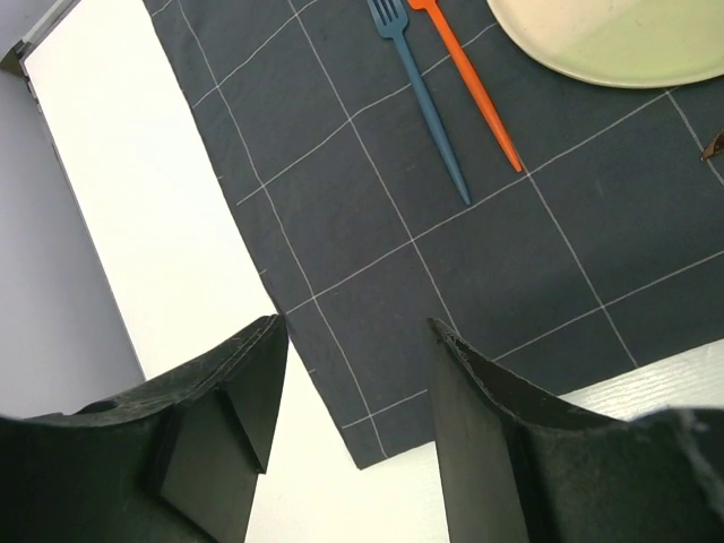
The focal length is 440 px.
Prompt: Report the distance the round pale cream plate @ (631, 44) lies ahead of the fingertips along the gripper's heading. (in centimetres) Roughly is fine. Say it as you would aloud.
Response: Nineteen centimetres

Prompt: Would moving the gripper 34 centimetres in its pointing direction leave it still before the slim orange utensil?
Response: No

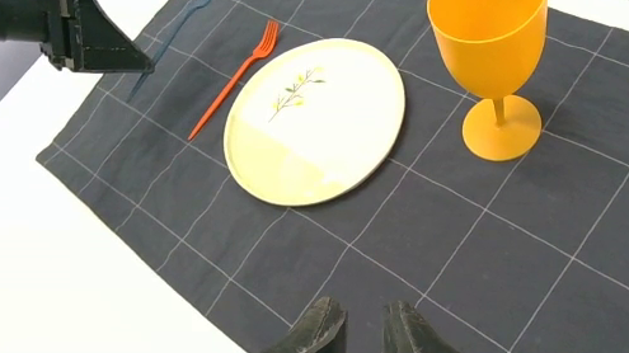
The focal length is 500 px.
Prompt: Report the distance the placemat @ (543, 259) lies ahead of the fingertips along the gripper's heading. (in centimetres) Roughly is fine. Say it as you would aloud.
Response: Nineteen centimetres

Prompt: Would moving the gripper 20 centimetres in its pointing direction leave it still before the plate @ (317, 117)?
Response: Yes

